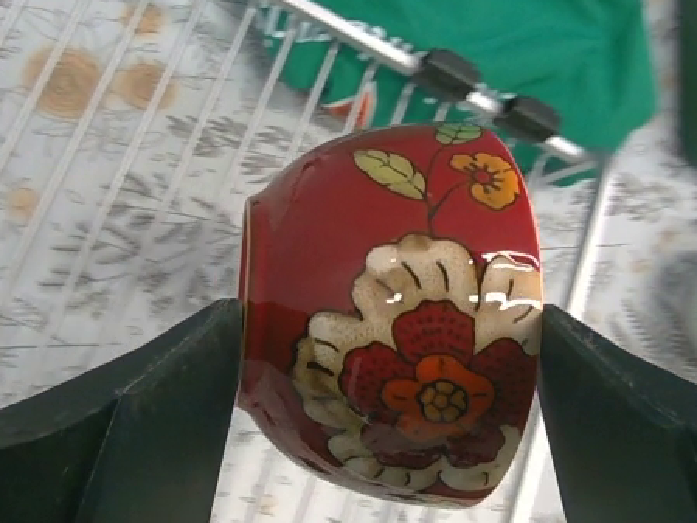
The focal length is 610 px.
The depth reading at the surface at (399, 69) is 31.8 cm.
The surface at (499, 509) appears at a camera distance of 38.8 cm.
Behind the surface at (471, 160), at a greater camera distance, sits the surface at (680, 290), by 30.4 cm.
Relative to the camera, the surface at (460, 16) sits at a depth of 34.7 cm.
